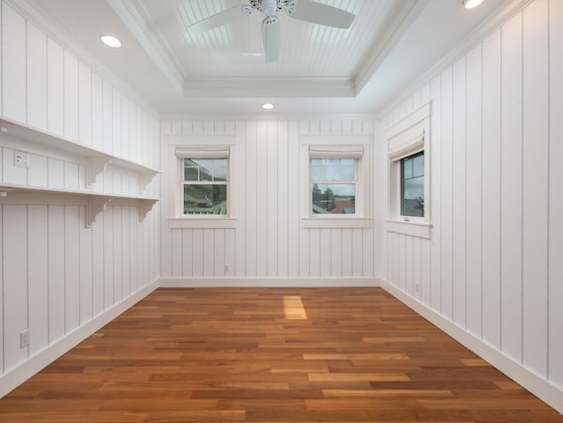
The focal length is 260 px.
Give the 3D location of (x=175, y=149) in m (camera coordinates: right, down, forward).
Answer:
(-1.52, -0.89, 3.70)

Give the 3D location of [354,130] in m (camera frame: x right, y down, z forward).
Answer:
(1.04, -1.16, 3.84)

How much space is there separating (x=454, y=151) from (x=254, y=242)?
2542mm

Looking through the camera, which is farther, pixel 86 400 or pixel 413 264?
pixel 413 264

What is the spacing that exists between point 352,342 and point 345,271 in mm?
1646

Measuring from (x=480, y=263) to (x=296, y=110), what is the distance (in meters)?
2.69

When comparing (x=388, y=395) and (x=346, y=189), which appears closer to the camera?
(x=388, y=395)

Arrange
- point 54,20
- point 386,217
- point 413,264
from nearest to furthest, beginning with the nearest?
point 54,20
point 413,264
point 386,217

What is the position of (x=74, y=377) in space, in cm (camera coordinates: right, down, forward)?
(-137, 110, 169)

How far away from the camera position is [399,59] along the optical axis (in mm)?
2471

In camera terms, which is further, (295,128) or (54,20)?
(295,128)

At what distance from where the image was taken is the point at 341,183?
13.0 ft

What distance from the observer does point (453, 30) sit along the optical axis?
2.08m

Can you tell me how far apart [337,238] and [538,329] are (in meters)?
2.33

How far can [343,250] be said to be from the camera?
12.6 feet

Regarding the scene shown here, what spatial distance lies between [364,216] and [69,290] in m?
3.47

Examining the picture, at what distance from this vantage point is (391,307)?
3.03m

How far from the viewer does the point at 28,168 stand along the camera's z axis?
5.40ft

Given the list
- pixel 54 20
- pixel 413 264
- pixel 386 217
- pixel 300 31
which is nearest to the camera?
pixel 54 20

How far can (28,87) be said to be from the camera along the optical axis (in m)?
1.65

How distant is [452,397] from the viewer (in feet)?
5.30

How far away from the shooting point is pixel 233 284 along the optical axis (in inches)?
147

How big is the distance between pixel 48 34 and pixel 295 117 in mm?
2696
